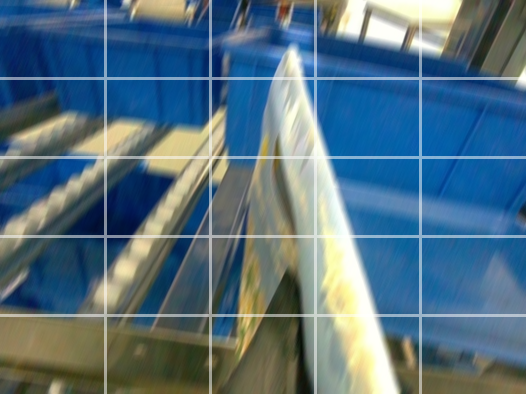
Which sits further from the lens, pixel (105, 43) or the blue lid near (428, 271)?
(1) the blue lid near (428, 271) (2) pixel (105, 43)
2
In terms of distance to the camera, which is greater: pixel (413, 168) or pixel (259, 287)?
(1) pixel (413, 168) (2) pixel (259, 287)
1
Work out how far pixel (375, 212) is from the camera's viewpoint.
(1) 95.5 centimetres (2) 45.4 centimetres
2
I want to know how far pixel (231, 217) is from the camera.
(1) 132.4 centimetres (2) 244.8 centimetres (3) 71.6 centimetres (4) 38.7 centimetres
4
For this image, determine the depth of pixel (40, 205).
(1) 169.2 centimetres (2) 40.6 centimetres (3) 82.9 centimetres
2
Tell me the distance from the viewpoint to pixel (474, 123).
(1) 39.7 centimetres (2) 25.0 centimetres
1
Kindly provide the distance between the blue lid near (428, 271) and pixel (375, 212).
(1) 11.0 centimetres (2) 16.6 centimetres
1
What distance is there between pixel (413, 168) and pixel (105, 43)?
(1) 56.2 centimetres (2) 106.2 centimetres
1
